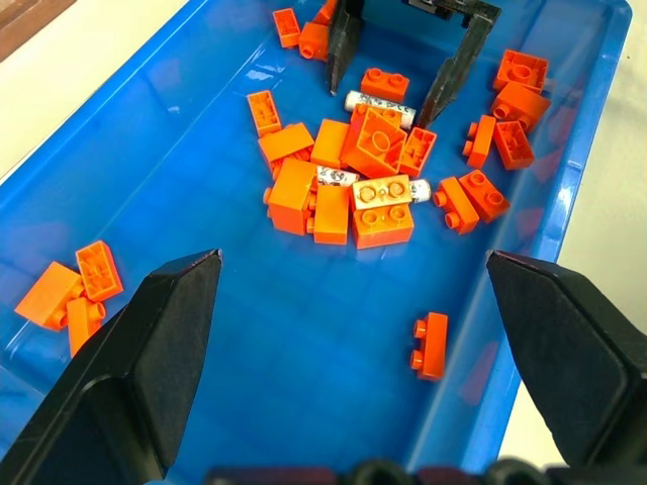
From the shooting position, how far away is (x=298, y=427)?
18.4cm

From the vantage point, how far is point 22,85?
0.274 meters

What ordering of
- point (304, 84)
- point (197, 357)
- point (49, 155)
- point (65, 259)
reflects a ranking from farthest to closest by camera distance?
point (304, 84) > point (65, 259) > point (49, 155) > point (197, 357)

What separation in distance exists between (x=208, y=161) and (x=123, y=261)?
79mm

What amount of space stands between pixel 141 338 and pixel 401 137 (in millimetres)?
209

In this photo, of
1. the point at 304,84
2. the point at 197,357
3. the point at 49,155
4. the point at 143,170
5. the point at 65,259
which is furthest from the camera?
the point at 304,84

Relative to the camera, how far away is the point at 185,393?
77mm

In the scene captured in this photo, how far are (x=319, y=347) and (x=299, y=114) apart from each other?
6.03 inches

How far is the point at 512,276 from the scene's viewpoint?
8.8cm

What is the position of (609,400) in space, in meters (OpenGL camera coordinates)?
(0.044, -0.024, -0.061)

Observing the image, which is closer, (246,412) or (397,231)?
(246,412)

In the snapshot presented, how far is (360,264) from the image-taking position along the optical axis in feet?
0.720

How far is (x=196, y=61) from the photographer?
0.244 m

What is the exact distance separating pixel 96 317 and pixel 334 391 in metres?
0.122

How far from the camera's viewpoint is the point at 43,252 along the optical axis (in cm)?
19.9

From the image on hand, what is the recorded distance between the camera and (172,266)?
0.084 m

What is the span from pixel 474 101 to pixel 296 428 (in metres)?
0.229

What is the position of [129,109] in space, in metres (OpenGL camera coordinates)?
(-0.104, 0.073, -0.215)

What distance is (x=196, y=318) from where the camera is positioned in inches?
3.34

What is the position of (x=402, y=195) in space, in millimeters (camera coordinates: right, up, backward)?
(40, 24, -203)

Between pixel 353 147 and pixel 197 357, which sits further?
pixel 353 147

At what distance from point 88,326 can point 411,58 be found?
0.872 feet

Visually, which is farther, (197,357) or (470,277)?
(470,277)
